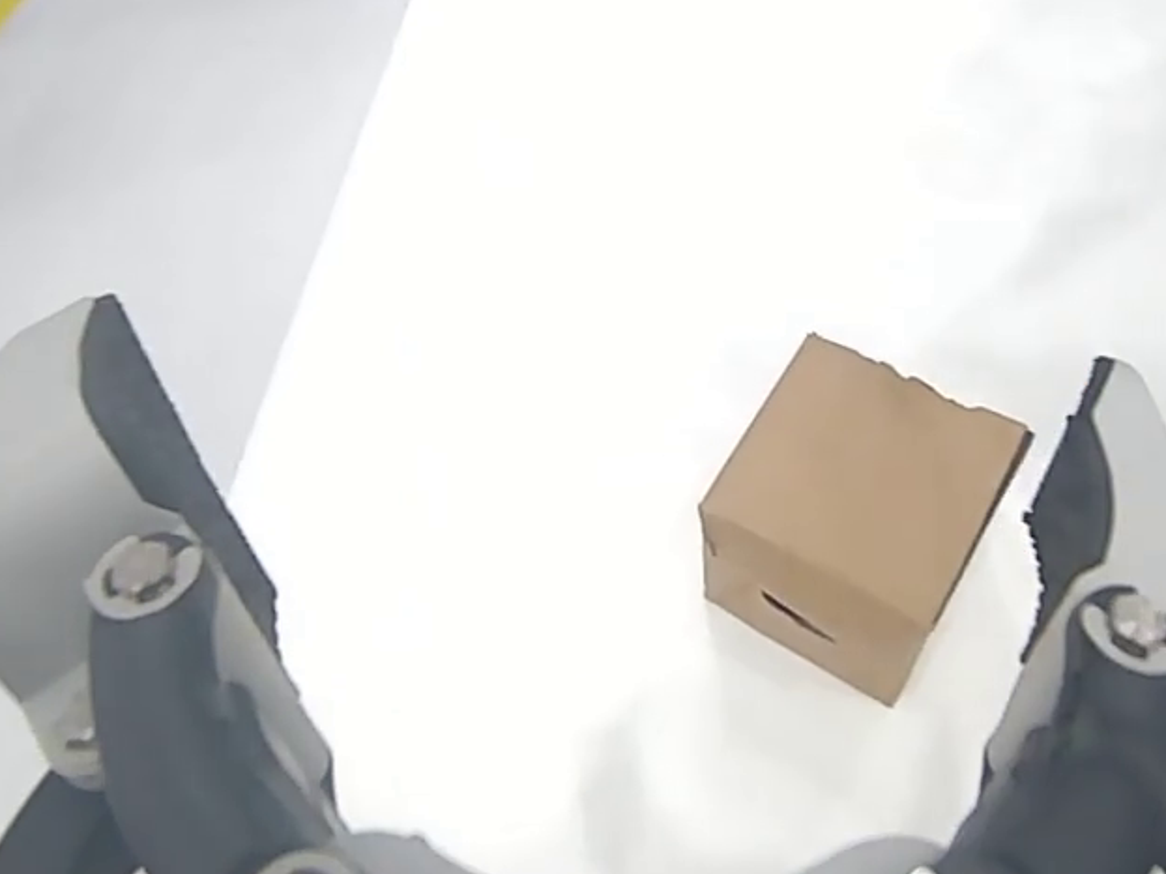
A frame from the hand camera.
- Width across the cardboard near 848,513, please. Reply in plain English.
- About 7.7 centimeters, judging by the image.
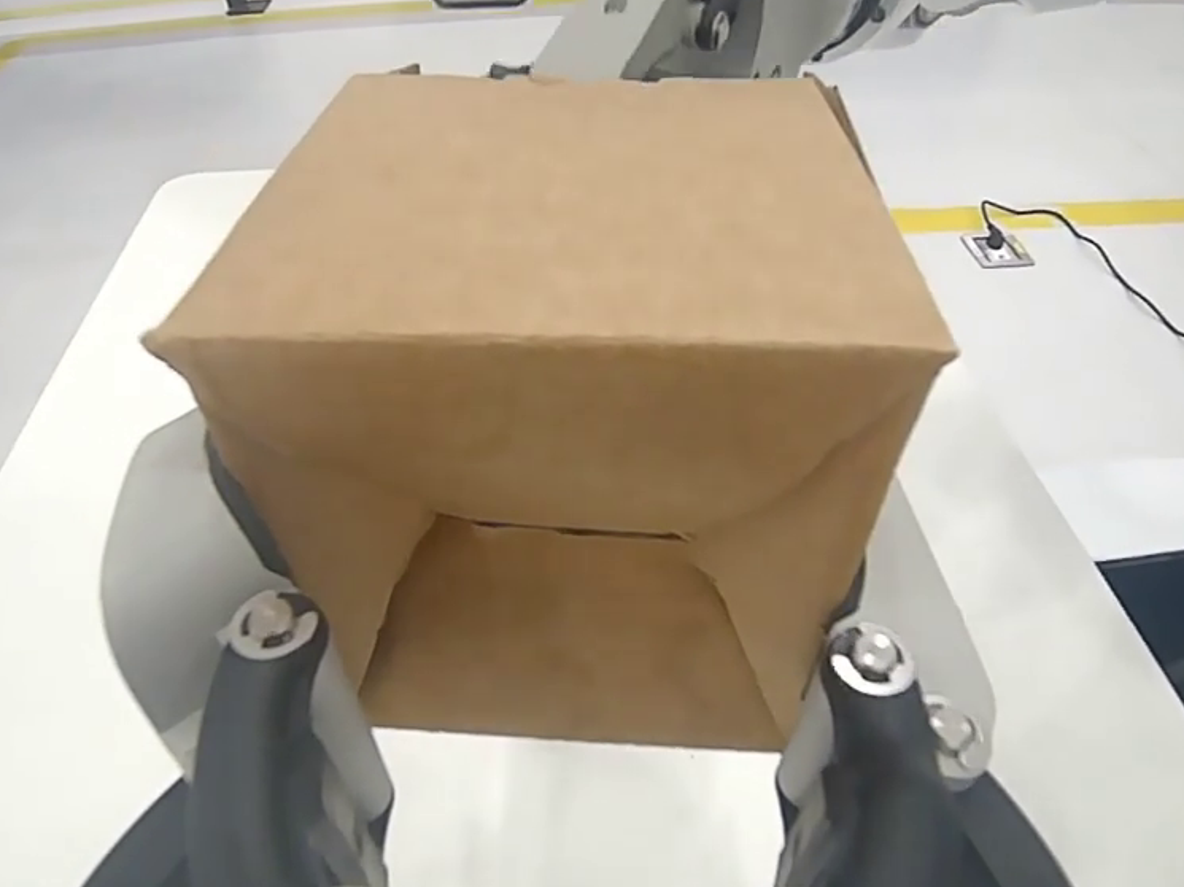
- Width across the brown cardboard carton near 563,385, please. Reply in plain English.
- About 7.4 centimeters, judging by the image.
